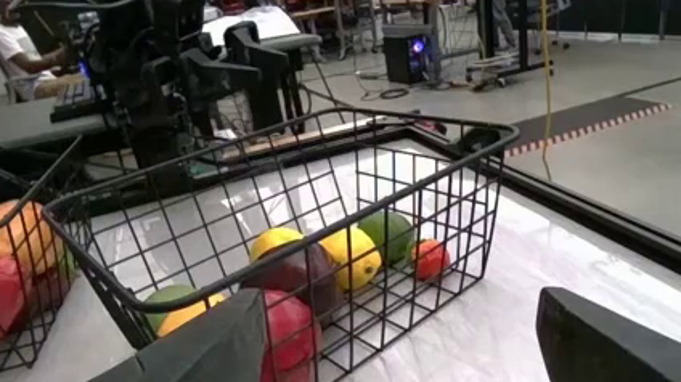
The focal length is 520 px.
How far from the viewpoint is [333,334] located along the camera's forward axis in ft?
1.280

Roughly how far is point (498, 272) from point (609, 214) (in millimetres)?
132

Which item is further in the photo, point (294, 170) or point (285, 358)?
point (294, 170)

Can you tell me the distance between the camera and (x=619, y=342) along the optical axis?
77mm

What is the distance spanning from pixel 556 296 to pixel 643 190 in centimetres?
282.6

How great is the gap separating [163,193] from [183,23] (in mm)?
242

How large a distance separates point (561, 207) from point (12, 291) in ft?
1.655

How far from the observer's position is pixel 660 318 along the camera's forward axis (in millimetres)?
349

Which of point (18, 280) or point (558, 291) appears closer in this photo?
point (558, 291)

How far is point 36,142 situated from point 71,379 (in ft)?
2.455

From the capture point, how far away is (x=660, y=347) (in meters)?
0.075

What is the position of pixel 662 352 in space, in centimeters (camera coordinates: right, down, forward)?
(4.7, 2.3, 7.4)

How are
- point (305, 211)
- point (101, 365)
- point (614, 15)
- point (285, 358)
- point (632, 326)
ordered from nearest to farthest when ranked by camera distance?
1. point (632, 326)
2. point (285, 358)
3. point (101, 365)
4. point (305, 211)
5. point (614, 15)

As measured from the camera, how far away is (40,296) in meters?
0.482

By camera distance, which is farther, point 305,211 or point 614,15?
point 614,15

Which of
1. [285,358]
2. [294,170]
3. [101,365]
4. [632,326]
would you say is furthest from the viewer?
[294,170]

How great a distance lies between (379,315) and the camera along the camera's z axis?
0.384 m

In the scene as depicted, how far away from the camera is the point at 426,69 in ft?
15.960

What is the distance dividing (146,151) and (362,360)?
48.7 cm

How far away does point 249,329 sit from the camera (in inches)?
3.62

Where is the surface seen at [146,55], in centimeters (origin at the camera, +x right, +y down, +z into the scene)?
(-22.7, -15.9, 63.2)

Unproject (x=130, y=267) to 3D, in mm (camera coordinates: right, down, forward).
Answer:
(-221, 81, 556)

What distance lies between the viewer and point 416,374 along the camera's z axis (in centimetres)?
33.6
